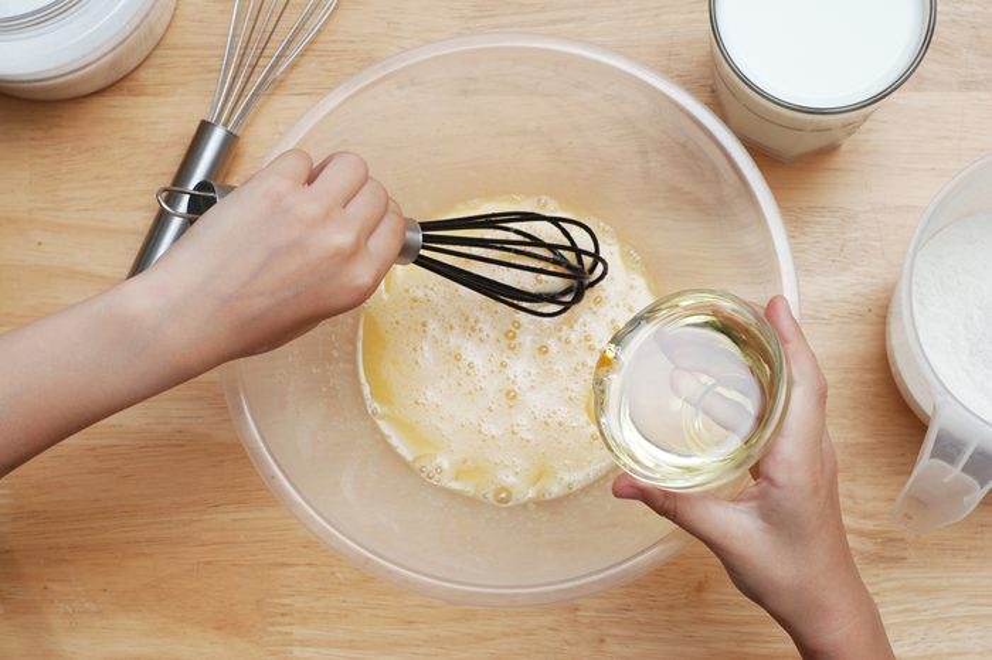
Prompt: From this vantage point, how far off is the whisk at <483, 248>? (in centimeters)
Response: 70.9 centimeters

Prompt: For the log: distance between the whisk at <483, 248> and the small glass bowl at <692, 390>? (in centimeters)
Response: 12.1 centimeters

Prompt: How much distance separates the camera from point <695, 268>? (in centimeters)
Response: 70.2 centimeters

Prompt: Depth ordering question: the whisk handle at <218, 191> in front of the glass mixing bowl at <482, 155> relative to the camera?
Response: Yes

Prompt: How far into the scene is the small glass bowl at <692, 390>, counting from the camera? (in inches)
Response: 25.9 inches

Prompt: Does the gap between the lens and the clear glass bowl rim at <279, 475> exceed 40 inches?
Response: No

